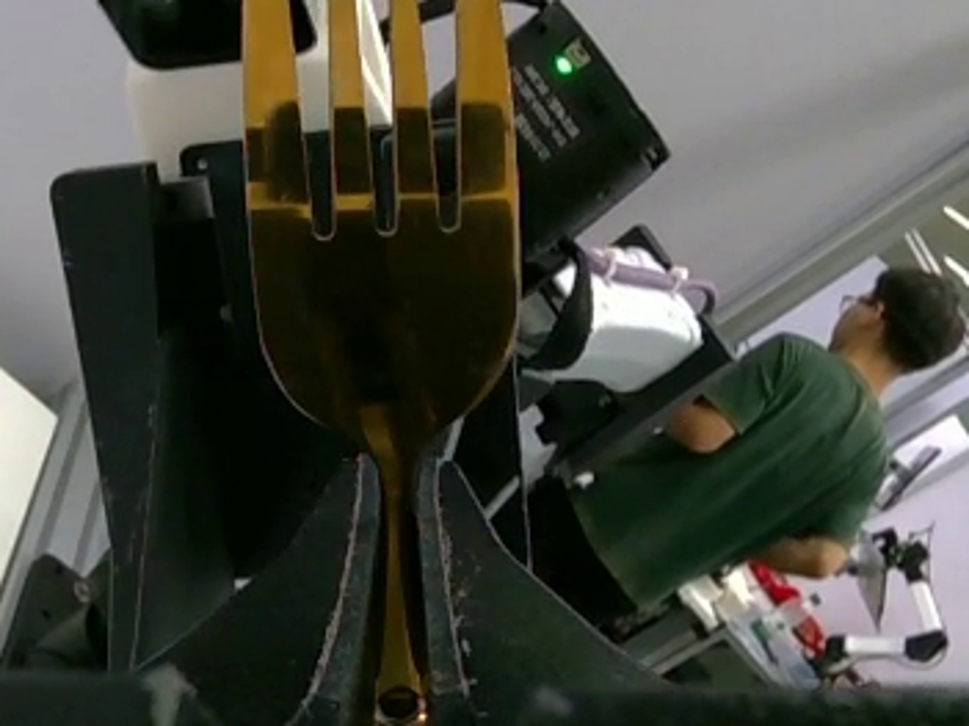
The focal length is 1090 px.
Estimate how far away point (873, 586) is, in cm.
303.8
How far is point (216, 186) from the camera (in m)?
0.228
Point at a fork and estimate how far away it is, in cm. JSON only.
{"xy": [385, 318], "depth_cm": 13.5}
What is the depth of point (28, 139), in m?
0.757
